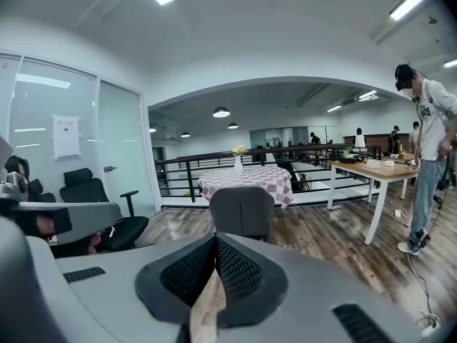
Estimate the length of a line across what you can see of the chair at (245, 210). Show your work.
True span: about 42.1 cm
Edges: (209, 203), (274, 216)
Apparent span = sqrt((274 - 209)^2 + (216 - 203)^2) = 66 px
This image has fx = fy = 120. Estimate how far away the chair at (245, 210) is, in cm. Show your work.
Depth = focal length * true span / apparent span = 120 * 42.1 / 66 = 76.5 cm
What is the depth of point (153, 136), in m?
5.124
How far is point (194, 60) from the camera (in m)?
1.877
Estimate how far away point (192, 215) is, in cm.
204.0
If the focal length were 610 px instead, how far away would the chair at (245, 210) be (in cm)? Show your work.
Depth = focal length * true span / apparent span = 610 * 42.1 / 66 = 389.1 cm
